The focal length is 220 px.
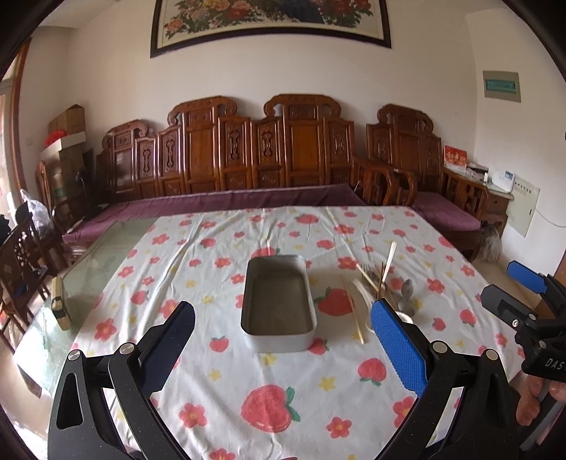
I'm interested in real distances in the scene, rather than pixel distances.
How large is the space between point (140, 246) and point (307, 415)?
684 millimetres

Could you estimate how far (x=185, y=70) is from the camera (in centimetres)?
108.9

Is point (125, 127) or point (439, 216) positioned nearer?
point (439, 216)

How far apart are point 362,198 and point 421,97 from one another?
107.5cm

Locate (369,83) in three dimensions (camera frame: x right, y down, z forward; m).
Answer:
(0.624, -1.134, 1.174)

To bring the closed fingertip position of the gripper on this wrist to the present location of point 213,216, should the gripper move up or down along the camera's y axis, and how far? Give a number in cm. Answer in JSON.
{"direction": "up", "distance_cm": 12.7}

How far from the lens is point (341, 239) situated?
0.64m

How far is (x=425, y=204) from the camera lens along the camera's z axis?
1118 mm

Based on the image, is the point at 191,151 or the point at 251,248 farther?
the point at 191,151

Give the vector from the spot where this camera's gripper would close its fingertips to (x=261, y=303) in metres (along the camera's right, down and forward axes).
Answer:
(-0.042, 0.092, 0.298)

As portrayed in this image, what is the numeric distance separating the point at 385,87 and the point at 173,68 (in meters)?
1.56

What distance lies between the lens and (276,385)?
280 millimetres

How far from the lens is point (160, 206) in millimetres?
1228

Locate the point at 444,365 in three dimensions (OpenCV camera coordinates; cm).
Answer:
(5.7, 4.4, 5.1)

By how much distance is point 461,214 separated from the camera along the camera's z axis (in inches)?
39.91

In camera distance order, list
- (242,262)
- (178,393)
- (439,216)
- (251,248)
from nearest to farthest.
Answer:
(178,393)
(242,262)
(251,248)
(439,216)

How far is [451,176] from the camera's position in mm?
1235

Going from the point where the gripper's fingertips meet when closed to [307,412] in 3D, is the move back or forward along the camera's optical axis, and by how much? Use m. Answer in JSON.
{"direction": "forward", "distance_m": 0.108}

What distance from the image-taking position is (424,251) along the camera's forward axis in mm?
568

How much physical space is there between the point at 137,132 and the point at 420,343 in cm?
188.0

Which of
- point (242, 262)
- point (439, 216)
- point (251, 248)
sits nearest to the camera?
point (242, 262)

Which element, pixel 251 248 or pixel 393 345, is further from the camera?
pixel 251 248

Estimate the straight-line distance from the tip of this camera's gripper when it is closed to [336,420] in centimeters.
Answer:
24.8

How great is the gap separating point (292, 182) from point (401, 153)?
2.802ft

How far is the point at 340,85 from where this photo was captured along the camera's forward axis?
47.18 inches

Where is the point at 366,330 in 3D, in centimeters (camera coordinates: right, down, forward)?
(15.5, 16.6, 36.0)

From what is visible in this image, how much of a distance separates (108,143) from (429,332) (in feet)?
7.21
